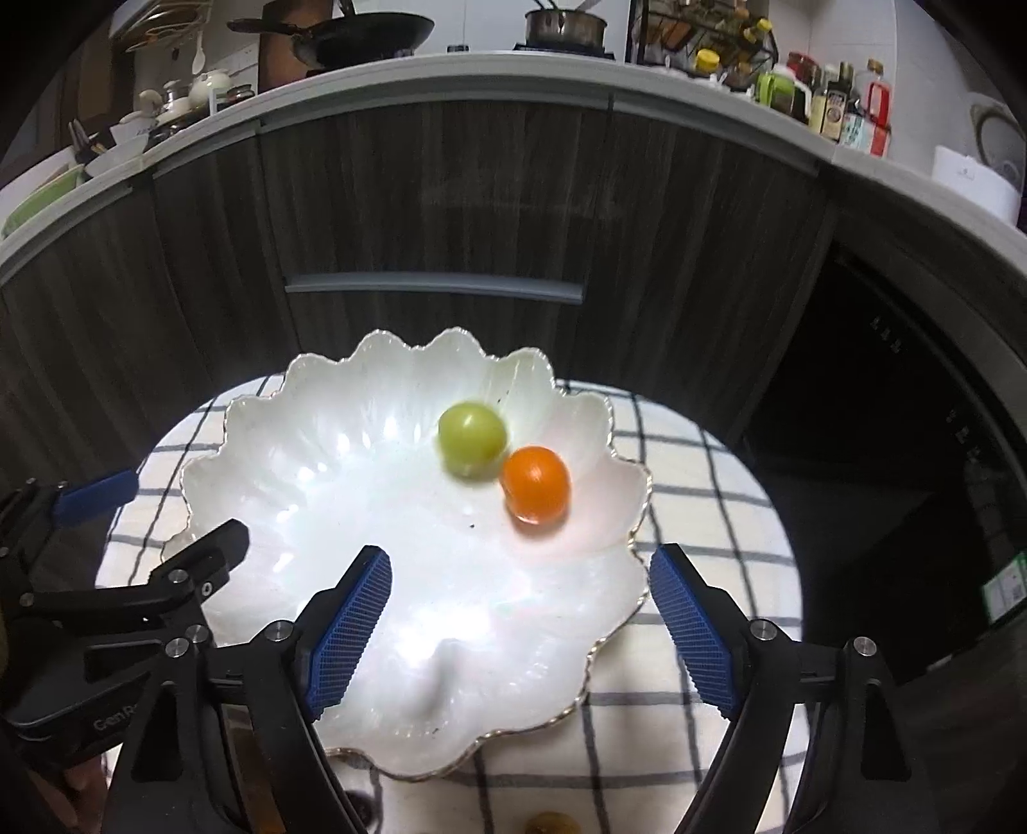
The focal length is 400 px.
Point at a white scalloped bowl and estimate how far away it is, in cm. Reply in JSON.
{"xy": [493, 623], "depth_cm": 20.8}
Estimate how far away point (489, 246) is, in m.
0.596
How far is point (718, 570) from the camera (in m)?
0.243
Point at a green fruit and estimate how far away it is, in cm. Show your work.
Pixel: (472, 432)
Opposite edges: (471, 401), (474, 476)
Size in pixels = √((474 - 471)² + (476 - 401)²) = 75 px
Real size ≈ 5.0 cm
Distance from the camera = focal length · real size / size in pixels = 400 · 5.0 / 75 = 26.7 cm
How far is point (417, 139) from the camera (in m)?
0.460
